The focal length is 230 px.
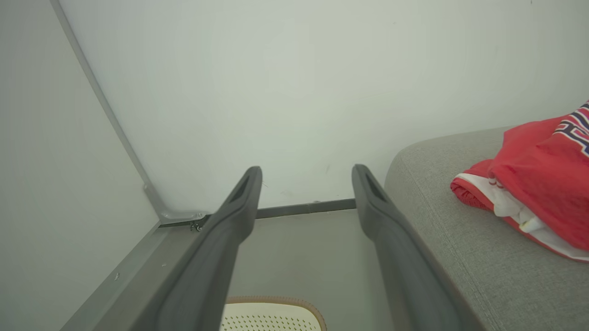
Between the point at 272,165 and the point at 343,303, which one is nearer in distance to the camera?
the point at 343,303

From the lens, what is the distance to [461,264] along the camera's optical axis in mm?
270

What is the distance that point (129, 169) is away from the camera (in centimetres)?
91.6

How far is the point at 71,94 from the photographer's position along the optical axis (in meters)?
0.735

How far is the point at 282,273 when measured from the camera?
74.5 cm

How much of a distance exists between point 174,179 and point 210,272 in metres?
1.012

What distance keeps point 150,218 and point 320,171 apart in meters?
0.767

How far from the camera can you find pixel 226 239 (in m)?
0.076

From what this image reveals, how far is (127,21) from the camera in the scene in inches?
26.22

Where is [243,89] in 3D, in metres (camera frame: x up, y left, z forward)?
(0.298, 0.169, 0.732)

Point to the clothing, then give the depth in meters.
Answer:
(538,184), 0.208 meters

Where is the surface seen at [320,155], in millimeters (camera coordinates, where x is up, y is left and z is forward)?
(96, -92, 824)

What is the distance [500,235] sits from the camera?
26.1cm

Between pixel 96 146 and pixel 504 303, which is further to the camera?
pixel 96 146

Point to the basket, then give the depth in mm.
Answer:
(272,301), 492 mm

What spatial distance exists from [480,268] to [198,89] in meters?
0.834

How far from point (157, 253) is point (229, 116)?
658mm

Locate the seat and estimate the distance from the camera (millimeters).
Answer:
(451, 239), 298 millimeters

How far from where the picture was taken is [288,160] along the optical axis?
0.848 m
